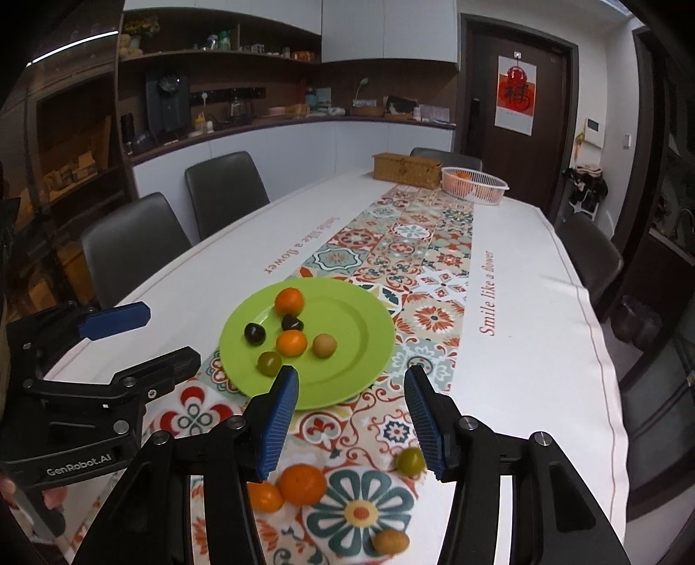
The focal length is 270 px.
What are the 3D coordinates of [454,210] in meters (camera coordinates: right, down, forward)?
(0.308, -0.267, 0.731)

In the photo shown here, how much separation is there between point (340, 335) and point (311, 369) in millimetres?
62

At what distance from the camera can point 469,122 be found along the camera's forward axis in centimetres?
170.2

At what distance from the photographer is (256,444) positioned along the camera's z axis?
0.223ft

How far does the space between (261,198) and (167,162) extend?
493 millimetres

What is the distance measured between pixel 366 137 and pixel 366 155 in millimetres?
148

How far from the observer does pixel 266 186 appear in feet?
4.384

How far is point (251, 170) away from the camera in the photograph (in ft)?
3.569

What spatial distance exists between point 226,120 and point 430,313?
1.724 meters

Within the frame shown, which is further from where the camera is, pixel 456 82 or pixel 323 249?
pixel 456 82

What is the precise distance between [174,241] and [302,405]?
32.72 inches

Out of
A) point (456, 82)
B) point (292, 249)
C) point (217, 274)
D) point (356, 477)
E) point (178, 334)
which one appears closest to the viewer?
point (356, 477)

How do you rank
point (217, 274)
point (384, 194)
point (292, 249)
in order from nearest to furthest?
point (217, 274)
point (292, 249)
point (384, 194)

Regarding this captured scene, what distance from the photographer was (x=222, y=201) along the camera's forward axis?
0.995 metres

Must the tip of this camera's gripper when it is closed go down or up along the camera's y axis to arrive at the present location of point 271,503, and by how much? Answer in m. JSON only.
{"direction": "down", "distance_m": 0.129}

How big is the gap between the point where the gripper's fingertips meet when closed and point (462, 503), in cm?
8.8

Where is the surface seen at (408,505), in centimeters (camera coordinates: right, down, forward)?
(5.0, 18.2, 18.2)

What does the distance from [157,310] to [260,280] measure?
200 millimetres

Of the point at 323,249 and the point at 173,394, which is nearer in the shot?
the point at 173,394

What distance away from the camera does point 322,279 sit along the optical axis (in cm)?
40.7

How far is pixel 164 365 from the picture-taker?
4.14 inches

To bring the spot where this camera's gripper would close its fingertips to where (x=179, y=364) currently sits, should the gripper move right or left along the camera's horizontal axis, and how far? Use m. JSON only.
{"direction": "left", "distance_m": 0.088}

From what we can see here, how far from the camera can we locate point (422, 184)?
90.5 cm

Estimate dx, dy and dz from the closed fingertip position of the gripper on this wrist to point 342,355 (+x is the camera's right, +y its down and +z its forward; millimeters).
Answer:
(-12, 30, 184)

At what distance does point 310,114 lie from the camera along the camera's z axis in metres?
1.821

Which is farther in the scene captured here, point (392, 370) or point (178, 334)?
point (178, 334)

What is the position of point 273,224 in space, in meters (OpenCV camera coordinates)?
(-0.194, -0.186, 0.630)
